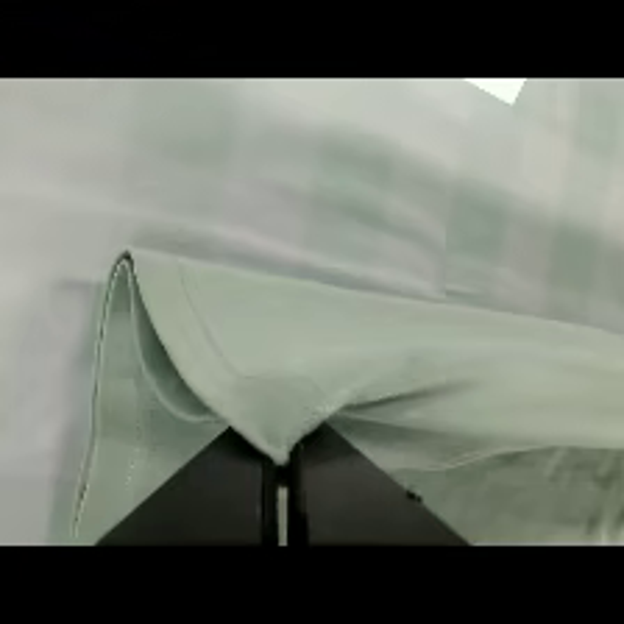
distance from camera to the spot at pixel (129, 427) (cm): 23.0
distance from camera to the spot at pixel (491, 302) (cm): 32.9
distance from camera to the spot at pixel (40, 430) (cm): 21.8
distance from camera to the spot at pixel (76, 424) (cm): 22.5
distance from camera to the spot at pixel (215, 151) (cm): 24.7
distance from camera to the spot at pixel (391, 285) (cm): 29.4
